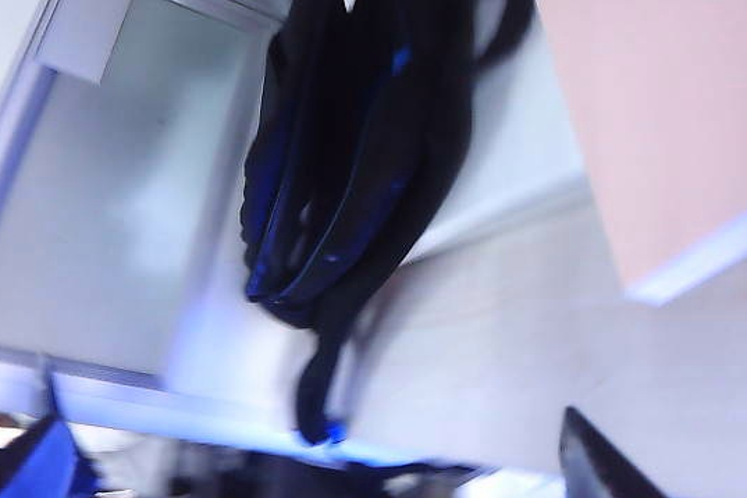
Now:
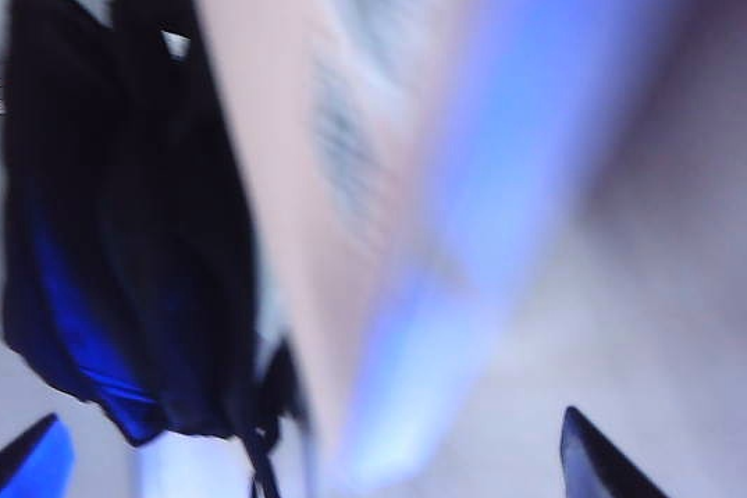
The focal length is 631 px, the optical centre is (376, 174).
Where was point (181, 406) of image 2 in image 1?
[326, 276]
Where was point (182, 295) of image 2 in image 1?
[401, 184]
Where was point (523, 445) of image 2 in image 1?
[685, 349]
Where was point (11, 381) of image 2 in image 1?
[102, 224]
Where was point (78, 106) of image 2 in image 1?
[334, 19]
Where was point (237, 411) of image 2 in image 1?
[352, 300]
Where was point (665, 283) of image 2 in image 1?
out of view
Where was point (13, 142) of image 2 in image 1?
[298, 26]
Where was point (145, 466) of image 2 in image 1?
[183, 339]
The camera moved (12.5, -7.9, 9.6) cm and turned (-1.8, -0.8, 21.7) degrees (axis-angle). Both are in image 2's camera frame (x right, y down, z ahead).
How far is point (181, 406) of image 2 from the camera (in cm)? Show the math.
Same point in image 1: (326, 276)
Lens distortion: small
With the camera's turn undone = (326, 276) rotated by (1.8, 0.8, -21.7) degrees = (372, 266)
Shift in x = 372 - 181 = 191 px
Pixels from centre = 372 - 376 = -4 px
Depth = (focal length * move right - pixels from centre * move ahead) / shift = (631 * 12.5 - (-4) * 9.6) / 191 = (7887.5 - (-38.4)) / 191 = 7925.9 / 191 = 41.5 cm
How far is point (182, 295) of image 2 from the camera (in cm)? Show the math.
Same point in image 1: (401, 184)
Lens distortion: small
With the camera's turn undone = (401, 184) rotated by (1.8, 0.8, -21.7) degrees = (408, 153)
Shift in x = 408 - 182 = 226 px
Pixels from centre = 408 - 376 = 32 px
Depth = (focal length * move right - pixels from centre * move ahead) / shift = (631 * 12.5 - 32 * 9.6) / 226 = (7887.5 - 307.2) / 226 = 7580.3 / 226 = 33.5 cm
